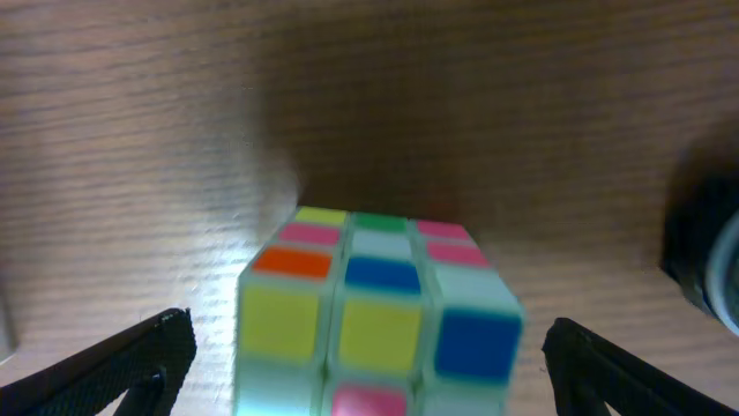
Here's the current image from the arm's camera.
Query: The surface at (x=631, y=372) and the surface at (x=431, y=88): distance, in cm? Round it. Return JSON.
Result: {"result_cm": 9}
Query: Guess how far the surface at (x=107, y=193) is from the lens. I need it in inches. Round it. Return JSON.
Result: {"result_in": 5}
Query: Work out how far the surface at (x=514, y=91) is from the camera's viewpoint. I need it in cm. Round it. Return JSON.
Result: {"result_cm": 11}
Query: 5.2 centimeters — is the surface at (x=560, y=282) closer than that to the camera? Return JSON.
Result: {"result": false}
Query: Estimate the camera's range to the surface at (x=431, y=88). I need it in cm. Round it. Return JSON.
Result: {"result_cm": 12}
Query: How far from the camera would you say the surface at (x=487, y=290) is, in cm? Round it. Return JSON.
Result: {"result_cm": 8}
